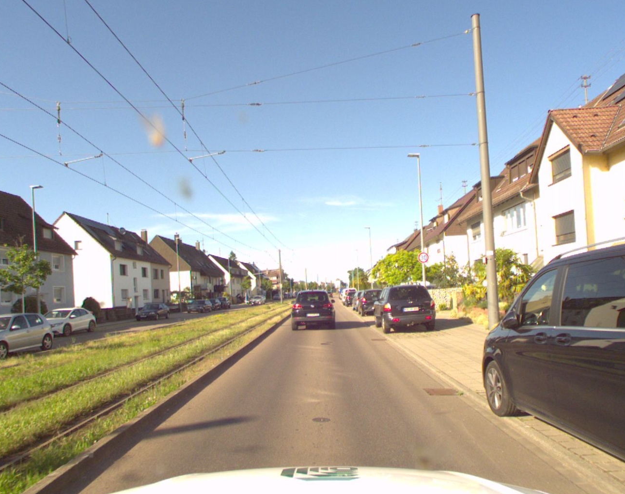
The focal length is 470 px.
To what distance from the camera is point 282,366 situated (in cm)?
1000

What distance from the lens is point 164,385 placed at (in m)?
7.76

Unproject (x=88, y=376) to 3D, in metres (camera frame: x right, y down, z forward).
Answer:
(-4.54, 2.60, 9.37)

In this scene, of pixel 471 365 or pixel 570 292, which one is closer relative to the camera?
pixel 570 292

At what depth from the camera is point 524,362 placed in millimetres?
4719

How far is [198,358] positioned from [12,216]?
35.9 meters

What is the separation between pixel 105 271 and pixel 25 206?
1029 cm

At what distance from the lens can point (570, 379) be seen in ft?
12.8

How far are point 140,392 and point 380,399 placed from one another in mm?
3803

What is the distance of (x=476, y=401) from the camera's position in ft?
21.3

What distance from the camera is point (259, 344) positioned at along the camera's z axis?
1446cm

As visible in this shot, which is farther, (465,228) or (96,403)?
(465,228)

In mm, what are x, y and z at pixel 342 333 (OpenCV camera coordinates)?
(1139, 3199, 17195)

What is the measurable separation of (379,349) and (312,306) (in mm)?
6320

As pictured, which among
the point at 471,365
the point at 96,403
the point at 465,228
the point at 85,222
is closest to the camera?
the point at 96,403

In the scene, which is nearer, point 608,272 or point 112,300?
point 608,272

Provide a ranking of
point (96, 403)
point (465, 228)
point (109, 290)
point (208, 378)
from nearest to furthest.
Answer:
point (96, 403) → point (208, 378) → point (465, 228) → point (109, 290)

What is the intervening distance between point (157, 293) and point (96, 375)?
58036 millimetres

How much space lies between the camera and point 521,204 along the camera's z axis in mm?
27684

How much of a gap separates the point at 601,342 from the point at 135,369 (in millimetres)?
8435

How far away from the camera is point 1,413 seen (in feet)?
21.5

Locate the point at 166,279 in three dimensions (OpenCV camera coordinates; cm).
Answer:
(-2107, 476, 6794)

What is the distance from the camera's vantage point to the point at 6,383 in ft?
27.6
